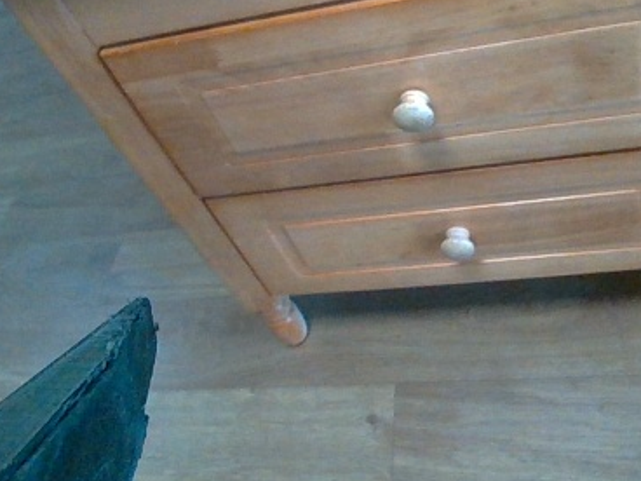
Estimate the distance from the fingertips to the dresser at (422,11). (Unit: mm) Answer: 304
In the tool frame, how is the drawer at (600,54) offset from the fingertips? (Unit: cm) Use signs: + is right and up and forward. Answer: (12.4, -7.6, 29.7)
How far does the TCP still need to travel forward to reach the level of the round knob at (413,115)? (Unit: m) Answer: 0.300
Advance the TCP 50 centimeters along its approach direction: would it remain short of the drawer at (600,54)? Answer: no
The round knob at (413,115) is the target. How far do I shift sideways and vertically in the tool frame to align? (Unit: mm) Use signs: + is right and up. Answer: (19, -117)
